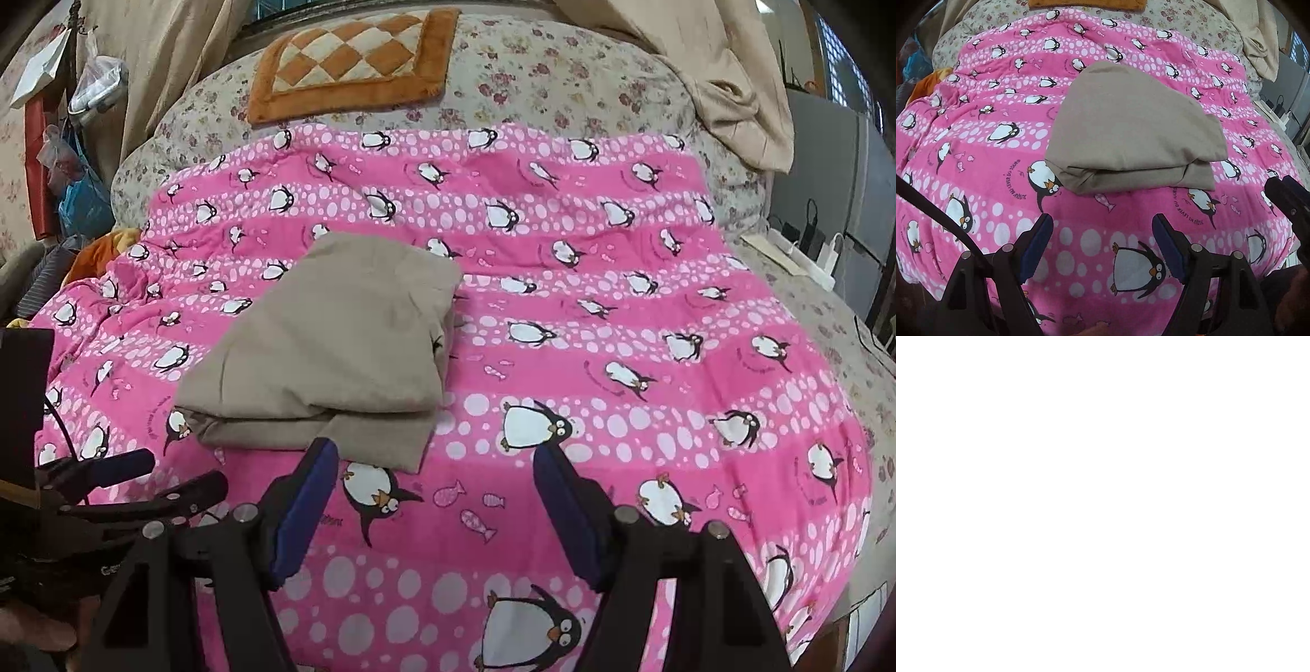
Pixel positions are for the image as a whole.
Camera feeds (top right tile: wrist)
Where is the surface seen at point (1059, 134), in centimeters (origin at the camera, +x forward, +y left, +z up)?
(16.1, 4.6, 4.1)

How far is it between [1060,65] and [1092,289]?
0.50m

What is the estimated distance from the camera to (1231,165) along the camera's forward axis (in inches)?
8.77

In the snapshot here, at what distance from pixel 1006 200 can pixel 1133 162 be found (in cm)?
13.0

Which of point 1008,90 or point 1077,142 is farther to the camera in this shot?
point 1008,90

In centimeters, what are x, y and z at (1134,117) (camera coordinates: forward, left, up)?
(16.1, -3.3, 6.0)

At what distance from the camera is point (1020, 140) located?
0.632 ft

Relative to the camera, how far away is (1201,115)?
173 millimetres

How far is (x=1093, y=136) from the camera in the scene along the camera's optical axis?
150 millimetres

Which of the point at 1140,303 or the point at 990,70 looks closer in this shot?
the point at 1140,303

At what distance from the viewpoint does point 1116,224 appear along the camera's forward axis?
0.462ft

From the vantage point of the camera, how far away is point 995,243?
0.11m

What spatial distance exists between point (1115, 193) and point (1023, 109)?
235 millimetres

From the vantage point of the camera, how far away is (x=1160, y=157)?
14.2cm

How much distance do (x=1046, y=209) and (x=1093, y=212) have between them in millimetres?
45

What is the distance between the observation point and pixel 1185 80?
1.308ft

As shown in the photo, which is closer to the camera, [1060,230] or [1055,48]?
[1060,230]

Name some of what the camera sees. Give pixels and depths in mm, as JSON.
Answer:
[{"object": "pink penguin blanket", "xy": [986, 181], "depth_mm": 146}]
